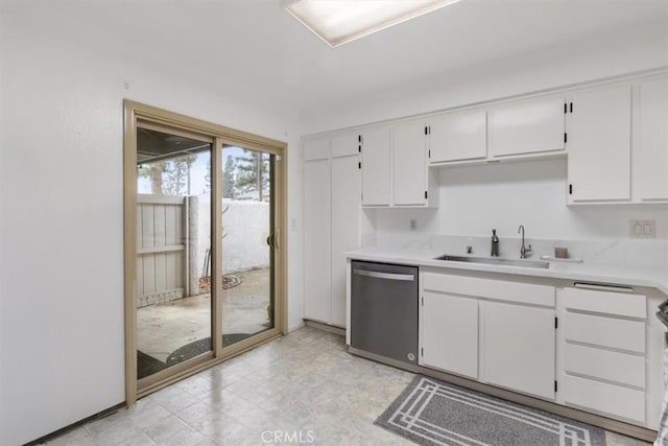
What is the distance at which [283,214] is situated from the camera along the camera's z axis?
11.7 feet

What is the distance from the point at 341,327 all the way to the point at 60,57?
3.18m

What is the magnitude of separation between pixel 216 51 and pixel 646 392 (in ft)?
11.5

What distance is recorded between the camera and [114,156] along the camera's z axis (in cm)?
215

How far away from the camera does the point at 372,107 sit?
125 inches

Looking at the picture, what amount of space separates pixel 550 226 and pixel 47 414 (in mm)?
3763

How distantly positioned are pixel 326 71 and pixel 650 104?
2.26m

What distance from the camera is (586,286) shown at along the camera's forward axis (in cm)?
202

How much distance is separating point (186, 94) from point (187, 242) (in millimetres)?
1251

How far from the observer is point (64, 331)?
1.94 m

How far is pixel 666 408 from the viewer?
1.29 metres

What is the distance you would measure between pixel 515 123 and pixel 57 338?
11.4 feet

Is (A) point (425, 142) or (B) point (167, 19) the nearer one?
(B) point (167, 19)

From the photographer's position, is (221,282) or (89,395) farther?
(221,282)

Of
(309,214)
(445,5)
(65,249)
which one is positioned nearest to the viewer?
(445,5)

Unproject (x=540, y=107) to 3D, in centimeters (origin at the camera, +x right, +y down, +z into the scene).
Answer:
(156, -88, 239)

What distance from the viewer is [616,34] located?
210 cm

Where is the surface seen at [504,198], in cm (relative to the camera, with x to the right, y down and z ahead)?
(154, -22, 285)

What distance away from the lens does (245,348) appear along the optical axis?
3.16 m

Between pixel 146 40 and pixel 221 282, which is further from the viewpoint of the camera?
pixel 221 282

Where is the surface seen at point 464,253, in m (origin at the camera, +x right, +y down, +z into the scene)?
(1.26, 0.29, 3.03)

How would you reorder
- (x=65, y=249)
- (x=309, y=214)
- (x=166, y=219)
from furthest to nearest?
1. (x=309, y=214)
2. (x=166, y=219)
3. (x=65, y=249)

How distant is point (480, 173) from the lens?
9.75 feet
